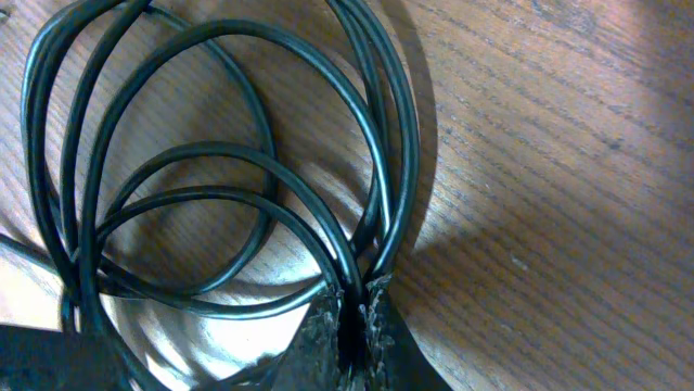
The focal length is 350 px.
- how about point (x=346, y=124), is it farther than 0.04 m from the camera
Reply YES or NO.
- YES
- Depth of point (x=542, y=96) from the viewer?
- 0.087 m
- Find the depth of point (x=442, y=36).
- 0.094 m
- What is the distance between the camera and point (x=166, y=167)?
- 0.126 m
- How far away does point (x=84, y=292) sit from the point where this was shot?
- 0.127 m
- What's the camera depth reading for point (x=291, y=116)?
- 0.110 m
- What distance separates point (x=198, y=84) from the camera?
- 0.121 m
